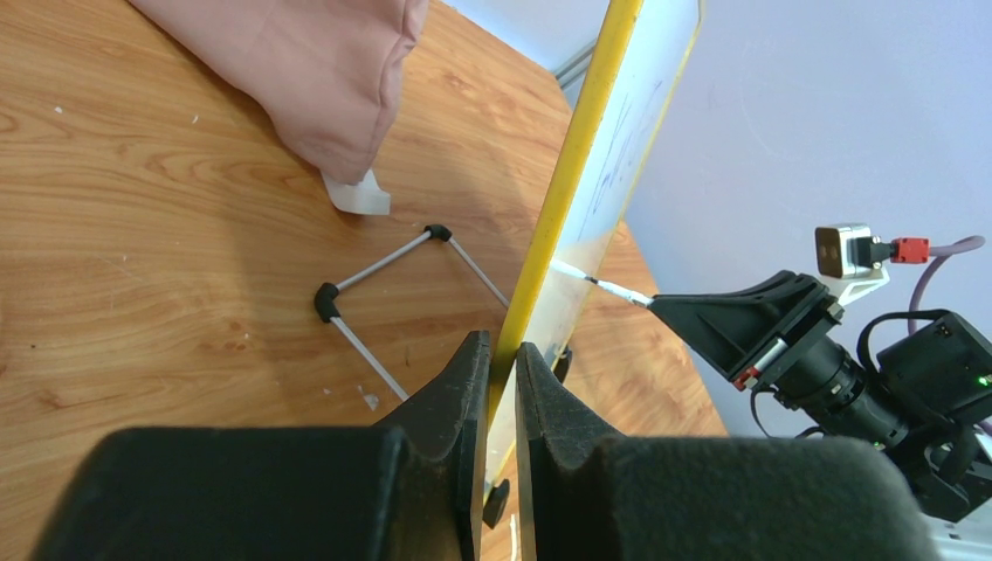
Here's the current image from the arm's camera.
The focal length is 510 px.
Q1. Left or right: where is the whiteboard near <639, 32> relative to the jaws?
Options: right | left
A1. right

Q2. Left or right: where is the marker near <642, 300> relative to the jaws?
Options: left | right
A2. right

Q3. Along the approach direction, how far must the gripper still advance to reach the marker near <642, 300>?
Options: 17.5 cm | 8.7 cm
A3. 17.5 cm

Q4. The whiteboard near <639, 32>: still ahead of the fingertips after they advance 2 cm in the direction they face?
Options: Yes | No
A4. Yes

